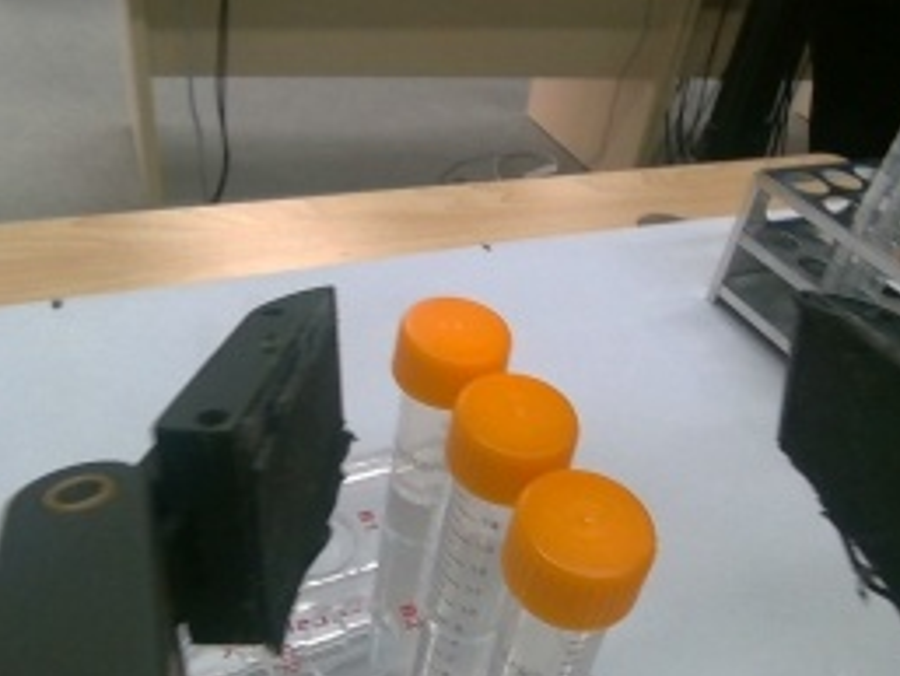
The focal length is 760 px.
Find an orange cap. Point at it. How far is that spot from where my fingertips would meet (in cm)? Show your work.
Where the fingertips would meet: pixel (553, 346), depth ≈ 11.2 cm
Orange cap: pixel (583, 534), depth ≈ 10.5 cm
Ahead = object depth - fingertip depth = 10.5 - 11.2 = -0.7 cm
Right of the fingertips ≈ 0.4 cm
Down from the fingertips ≈ 2.6 cm
Distance = √(ahead² + right² + down²) = √((-0.7)² + 0.4² + 2.6²) = 2.7 cm
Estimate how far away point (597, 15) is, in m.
1.610
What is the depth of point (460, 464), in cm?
12.1
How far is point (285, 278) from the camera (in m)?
0.349
